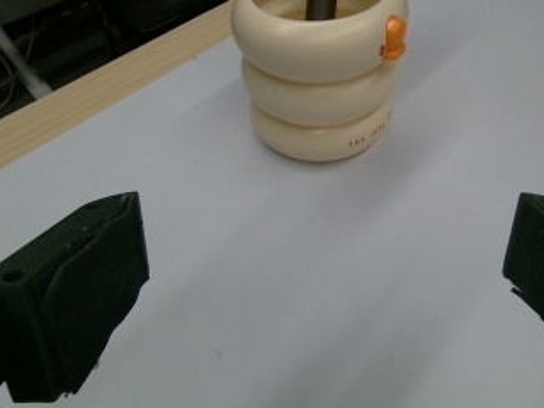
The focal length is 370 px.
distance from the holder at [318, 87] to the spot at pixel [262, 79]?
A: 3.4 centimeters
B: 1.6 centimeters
A

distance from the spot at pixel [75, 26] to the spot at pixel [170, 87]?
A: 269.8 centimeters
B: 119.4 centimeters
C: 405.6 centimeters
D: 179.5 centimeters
D

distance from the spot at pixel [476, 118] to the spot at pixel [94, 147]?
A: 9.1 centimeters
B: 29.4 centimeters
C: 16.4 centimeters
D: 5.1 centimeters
B

